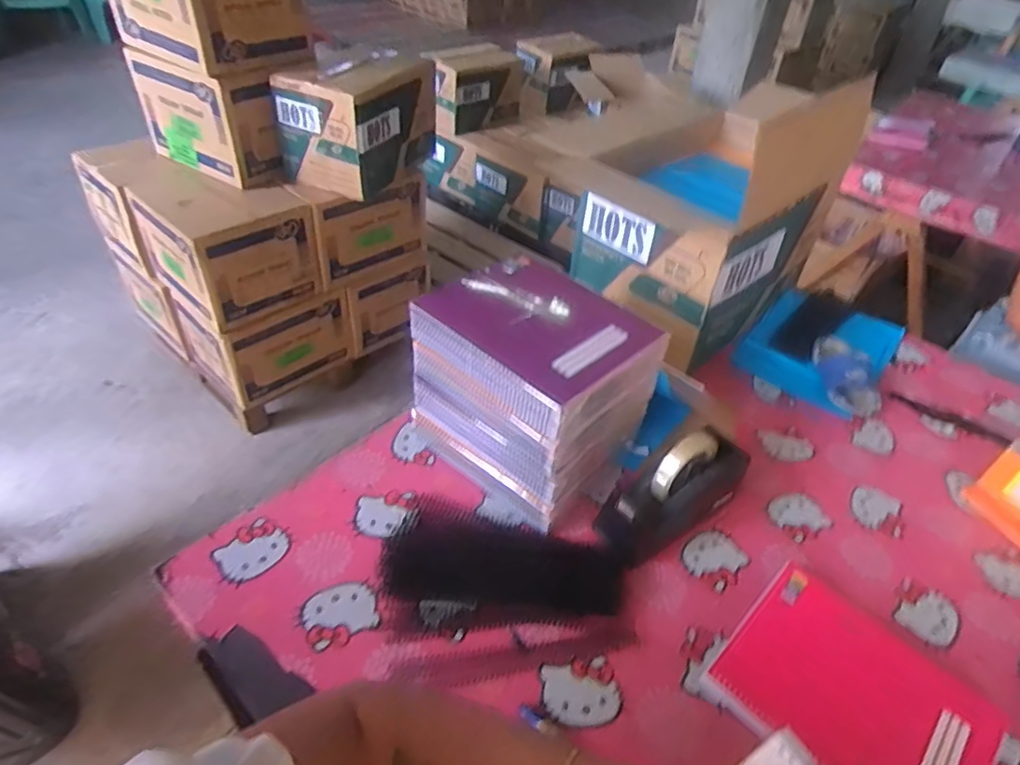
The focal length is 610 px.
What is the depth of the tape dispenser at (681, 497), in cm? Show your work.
Edges: (603, 542), (736, 444)
Physical size ≈ 21.3 cm
Apparent size = √((736 − 603)² + (542 − 444)²) = 165 px
Depth = focal length × physical size ÷ apparent size = 610 × 21.3 ÷ 165 = 78.7 cm
